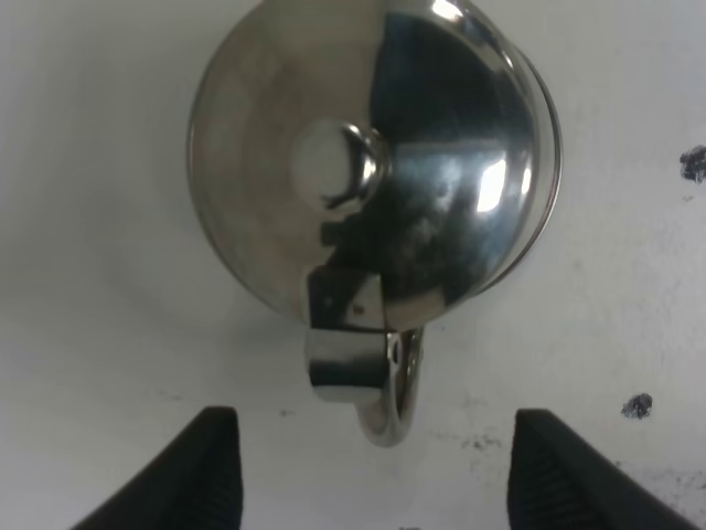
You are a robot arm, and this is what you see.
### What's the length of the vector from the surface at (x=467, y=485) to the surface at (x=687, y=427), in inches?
3.0 inches

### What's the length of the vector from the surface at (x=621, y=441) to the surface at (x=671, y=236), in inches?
2.8 inches

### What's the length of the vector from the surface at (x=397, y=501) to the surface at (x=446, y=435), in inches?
1.3 inches

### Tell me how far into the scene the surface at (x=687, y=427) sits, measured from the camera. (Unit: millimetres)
222 millimetres

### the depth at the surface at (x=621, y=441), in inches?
9.0 inches

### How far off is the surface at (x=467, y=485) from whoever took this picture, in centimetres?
24.4 centimetres

